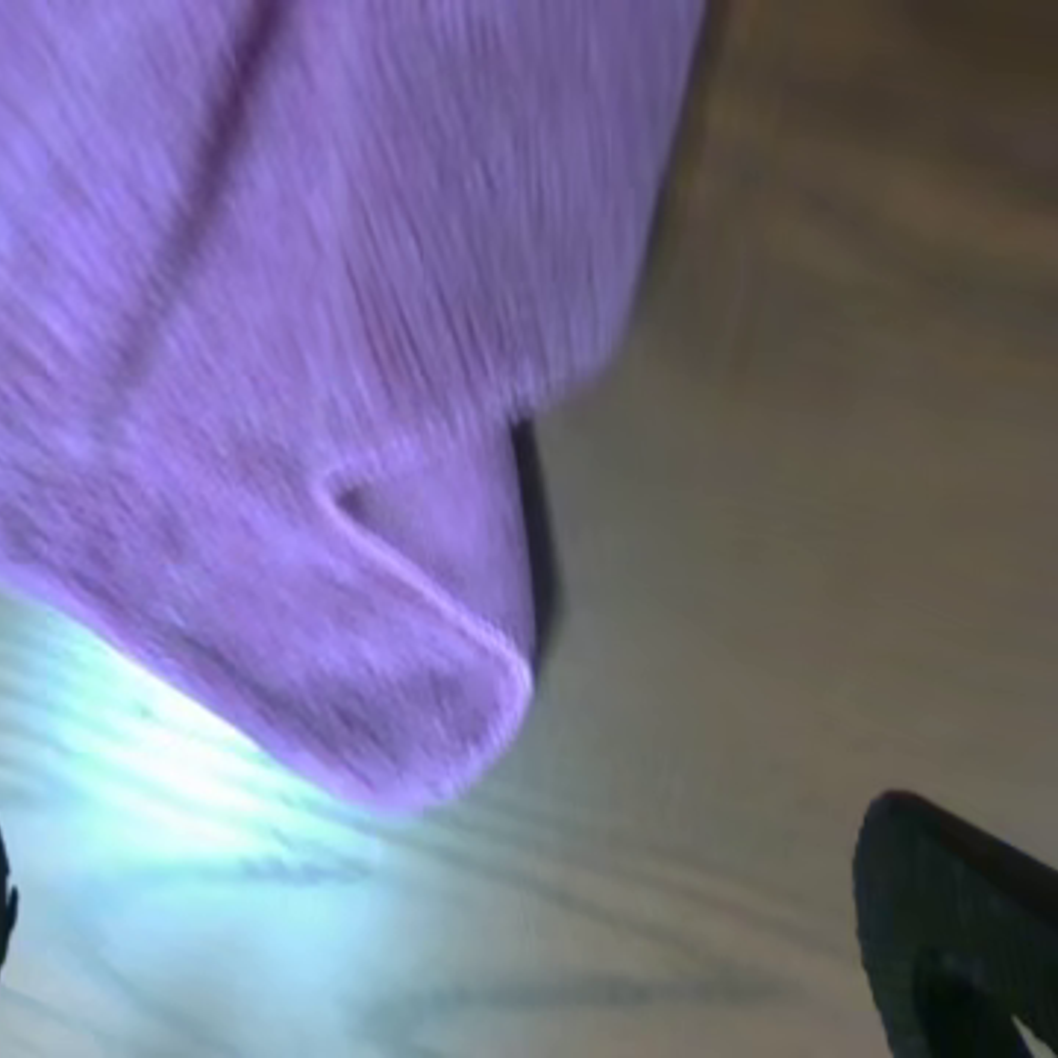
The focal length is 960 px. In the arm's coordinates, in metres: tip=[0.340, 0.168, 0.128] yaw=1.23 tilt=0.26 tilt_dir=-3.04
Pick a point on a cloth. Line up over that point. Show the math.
Cloth: at (210, 245)
Going straight down, the gripper lands at: (484, 562)
Gap right in the image ~ -0.063 m
Gap up in the image ~ 0.073 m
Image right, in the arm's axes = (cos(yaw), sin(yaw)) = (cos(1.23), sin(1.23)) = (0.334, 0.942)
Image up, in the arm's axes = (-sin(yaw), cos(yaw)) = (-0.942, 0.334)
Move = gap right * image right + gap up * image up = -0.063 * (0.334, 0.942) + 0.073 * (-0.942, 0.334) = (-0.090, -0.035) m
Target = tip + move = (0.340, 0.168) + (-0.090, -0.035) = (0.250, 0.133) m
Distance to move = sqrt((-0.090)**2 + (-0.035)**2) = 0.097 m
Lined up before moving (within 0.02 m)? 0.097 >= 0.02, so no
